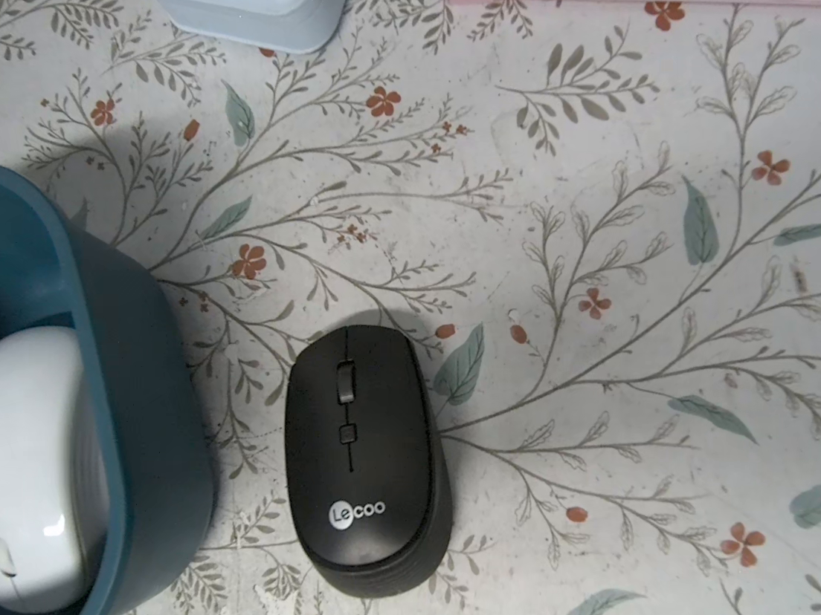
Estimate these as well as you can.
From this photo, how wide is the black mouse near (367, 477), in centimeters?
5.9 cm.

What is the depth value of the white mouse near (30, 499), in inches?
7.5 in.

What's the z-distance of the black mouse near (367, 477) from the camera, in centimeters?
18.0 cm.

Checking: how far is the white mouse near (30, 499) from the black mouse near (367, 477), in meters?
0.132 m.

